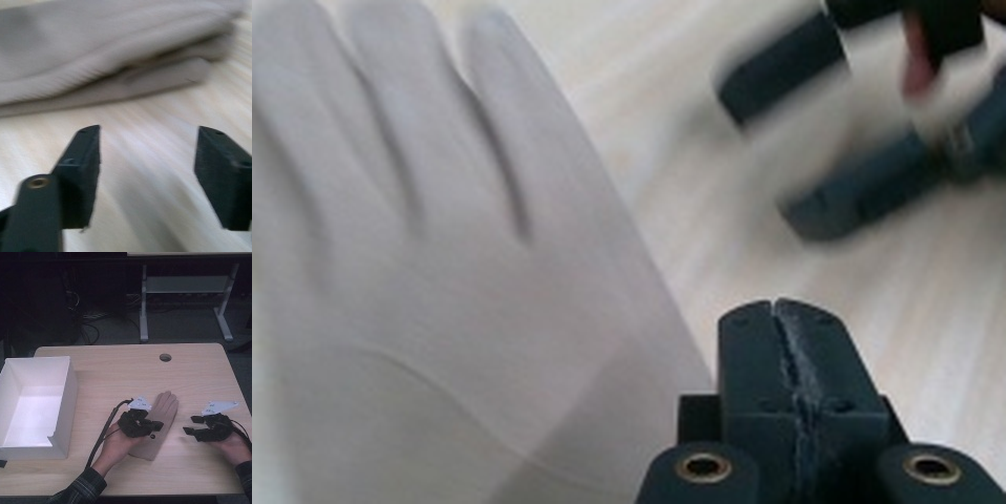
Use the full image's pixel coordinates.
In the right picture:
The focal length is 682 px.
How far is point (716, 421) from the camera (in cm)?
9.0
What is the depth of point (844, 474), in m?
0.080
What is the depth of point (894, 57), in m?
0.309
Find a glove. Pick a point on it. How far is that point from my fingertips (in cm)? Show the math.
Where the fingertips would meet: pixel (773, 361), depth ≈ 11.4 cm
Glove: pixel (413, 317), depth ≈ 17.6 cm
Forward = object depth − fingertip depth = 17.6 − 11.4 = 6.2 cm
Right of the fingertips ≈ -8.8 cm
Down from the fingertips ≈ -0.7 cm
Total distance = √(forward² + right² + down²) = √(6.2² + (-8.8)² + (-0.7)²) = 10.8 cm
